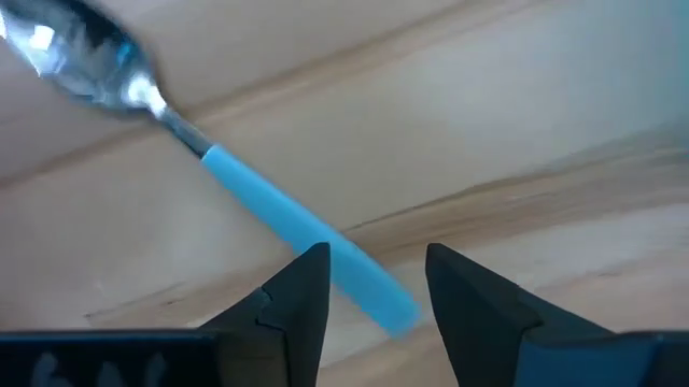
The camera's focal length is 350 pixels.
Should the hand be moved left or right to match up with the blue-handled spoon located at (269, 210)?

Left.

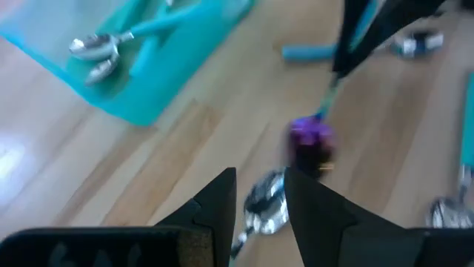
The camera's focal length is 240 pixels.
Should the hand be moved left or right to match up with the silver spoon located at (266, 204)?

Right.

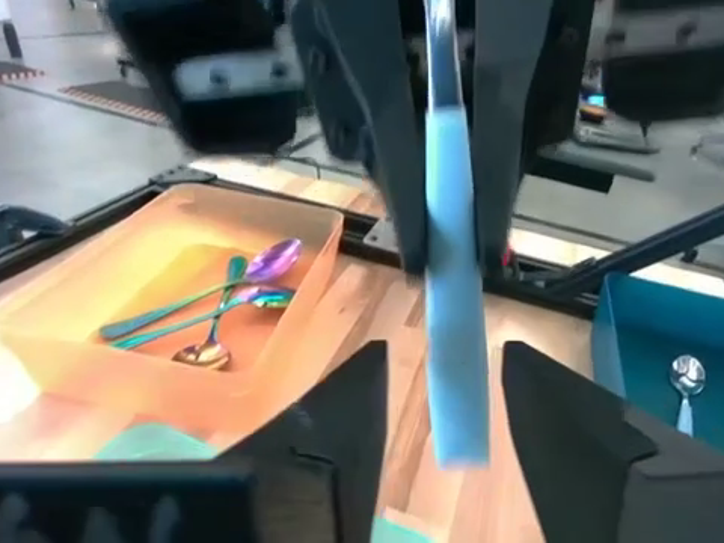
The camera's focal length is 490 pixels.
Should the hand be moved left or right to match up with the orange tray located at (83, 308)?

Left.

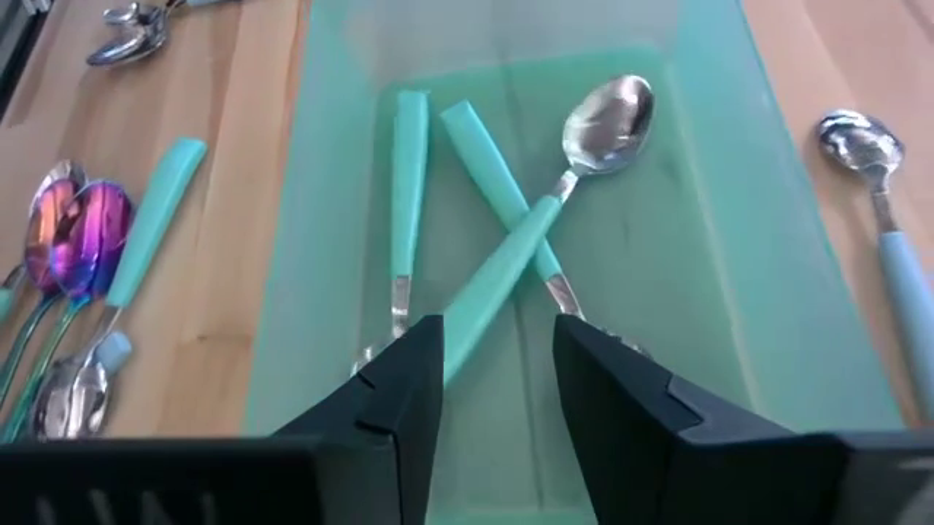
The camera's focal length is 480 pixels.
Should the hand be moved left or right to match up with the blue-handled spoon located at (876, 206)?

Right.

